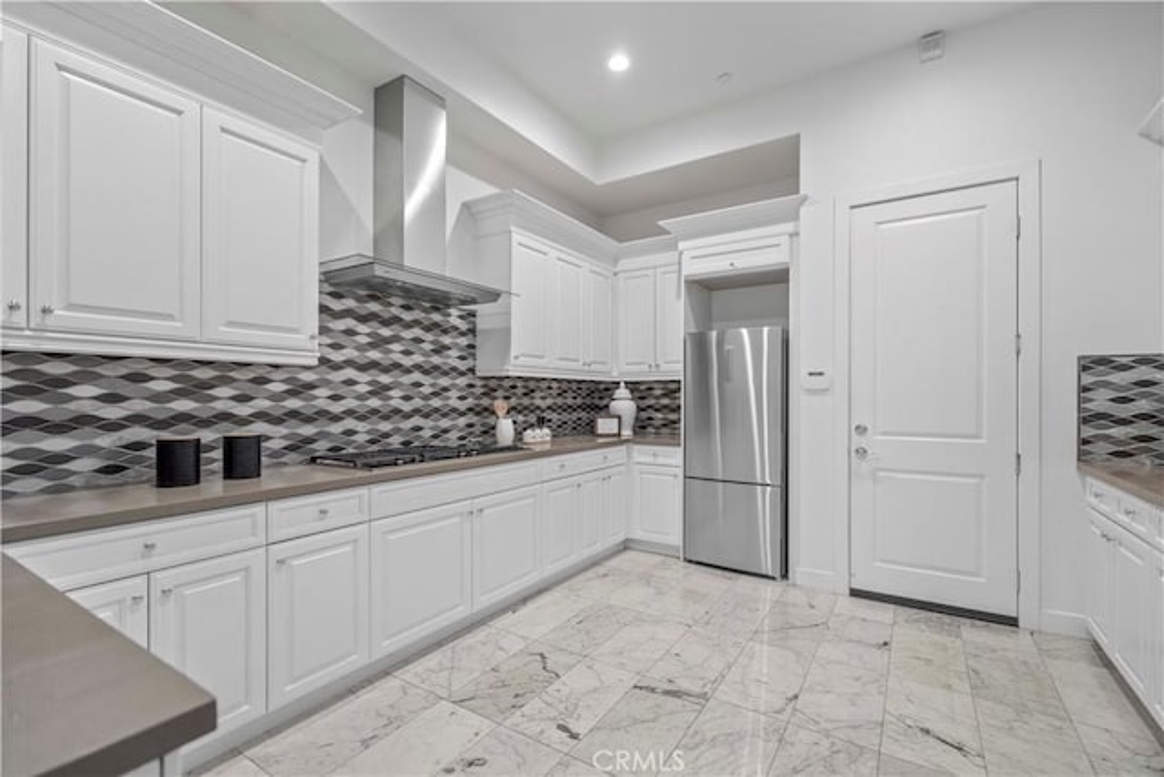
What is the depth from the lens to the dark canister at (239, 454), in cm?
216.6
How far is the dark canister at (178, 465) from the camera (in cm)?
199.2
